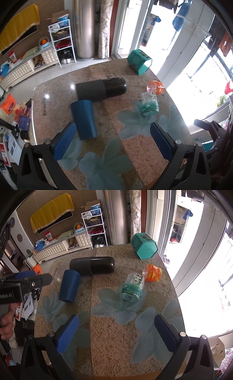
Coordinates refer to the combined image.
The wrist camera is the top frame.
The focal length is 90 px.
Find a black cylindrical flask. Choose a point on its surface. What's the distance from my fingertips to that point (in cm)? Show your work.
Where the fingertips would meet: pixel (114, 120), depth ≈ 13.1 cm
Black cylindrical flask: pixel (101, 90), depth ≈ 28.6 cm
Ahead = object depth - fingertip depth = 28.6 - 13.1 = 15.5 cm
Right of the fingertips ≈ -4.3 cm
Down from the fingertips ≈ -5.6 cm
Distance = √(ahead² + right² + down²) = √(15.5² + (-4.3)² + (-5.6)²) = 17.0 cm
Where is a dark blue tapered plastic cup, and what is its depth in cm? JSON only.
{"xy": [84, 119], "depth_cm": 24.2}
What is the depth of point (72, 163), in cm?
21.6
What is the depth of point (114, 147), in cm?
26.6
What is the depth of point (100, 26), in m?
1.057
